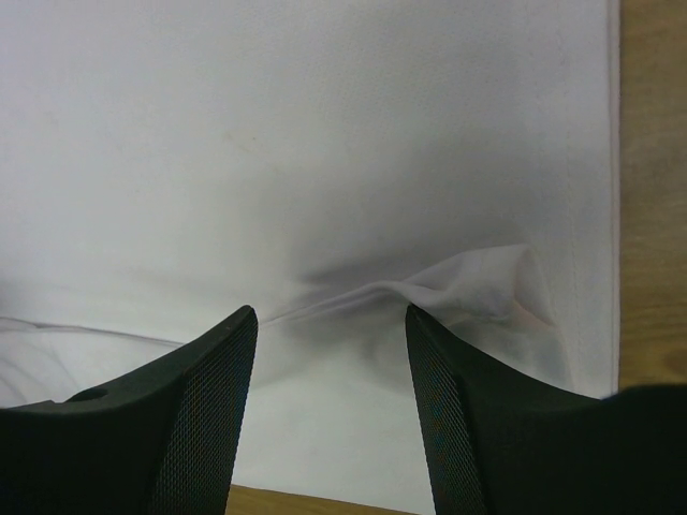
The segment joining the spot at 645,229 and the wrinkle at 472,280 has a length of 1.9 inches.
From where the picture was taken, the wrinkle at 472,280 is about 5.2 inches away.
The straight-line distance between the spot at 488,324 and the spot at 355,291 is 1.9 inches.
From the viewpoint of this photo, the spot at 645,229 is 4.3 inches away.
